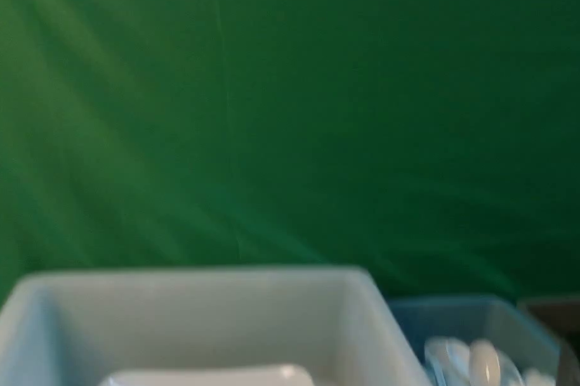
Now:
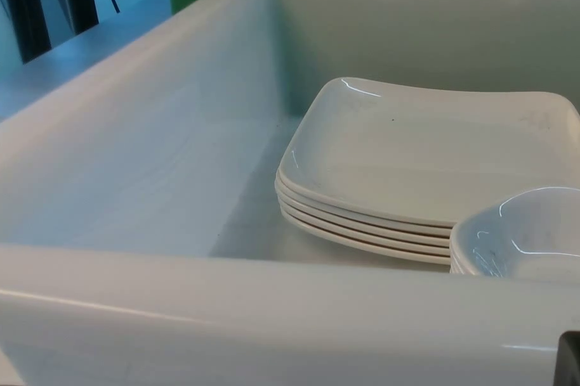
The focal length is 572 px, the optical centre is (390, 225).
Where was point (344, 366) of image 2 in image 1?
out of view
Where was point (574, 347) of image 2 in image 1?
on the gripper
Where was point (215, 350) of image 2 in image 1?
out of view
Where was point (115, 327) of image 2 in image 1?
out of view
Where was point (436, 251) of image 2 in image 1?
out of view
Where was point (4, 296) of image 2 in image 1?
out of view
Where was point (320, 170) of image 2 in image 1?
out of view
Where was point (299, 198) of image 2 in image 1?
out of view
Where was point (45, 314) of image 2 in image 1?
out of view
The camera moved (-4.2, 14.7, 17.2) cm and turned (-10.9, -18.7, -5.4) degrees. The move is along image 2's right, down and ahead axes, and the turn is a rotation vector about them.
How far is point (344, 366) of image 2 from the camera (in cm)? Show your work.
Same point in image 1: out of view, so can't triangulate
Estimated depth ≈ 13.0 cm
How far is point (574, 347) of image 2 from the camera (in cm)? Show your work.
Same point in image 1: it moves with the camera, so can't triangulate
Estimated depth ≈ 10.7 cm
